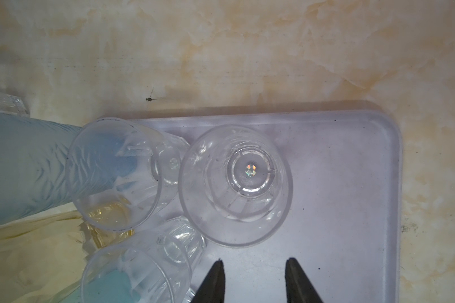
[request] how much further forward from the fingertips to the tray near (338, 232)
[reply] 9.5 cm
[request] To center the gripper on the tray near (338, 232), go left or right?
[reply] right
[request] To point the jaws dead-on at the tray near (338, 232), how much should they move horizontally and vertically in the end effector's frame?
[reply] 9.7 cm right; 7.6 cm down
